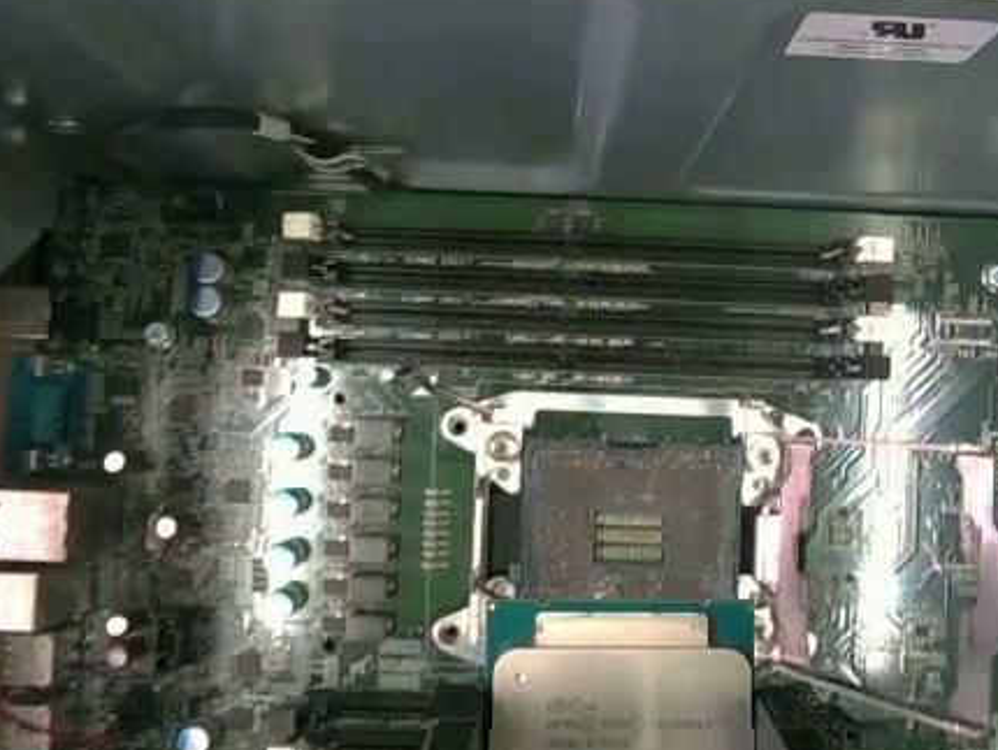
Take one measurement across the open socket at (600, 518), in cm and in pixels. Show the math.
True size ≈ 5.9 cm
Edge pixels: (521, 518), (741, 518)
Apparent size = 741 - 521 = 220 px
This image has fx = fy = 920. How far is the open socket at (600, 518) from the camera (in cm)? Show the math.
Depth = focal length * true size / apparent size = 920 * 5.9 / 220 = 24.7 cm
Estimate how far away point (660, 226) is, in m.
0.253
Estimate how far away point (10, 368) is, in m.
0.236
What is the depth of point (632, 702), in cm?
14.7
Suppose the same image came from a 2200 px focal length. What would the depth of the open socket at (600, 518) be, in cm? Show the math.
Depth = focal length * true size / apparent size = 2200 * 5.9 / 220 = 59.0 cm
